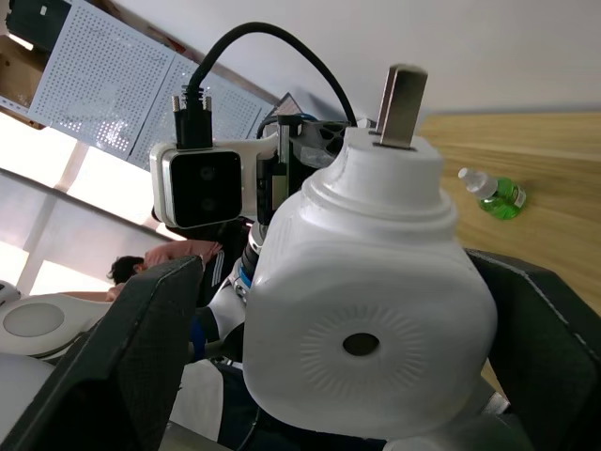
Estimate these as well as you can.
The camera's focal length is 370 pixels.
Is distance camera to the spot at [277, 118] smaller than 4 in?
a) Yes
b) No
b

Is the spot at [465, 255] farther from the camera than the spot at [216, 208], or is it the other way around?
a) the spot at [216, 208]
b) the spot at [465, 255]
a

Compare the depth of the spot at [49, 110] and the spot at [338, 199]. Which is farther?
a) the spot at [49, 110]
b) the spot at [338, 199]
a

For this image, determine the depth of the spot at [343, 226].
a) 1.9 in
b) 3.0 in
b

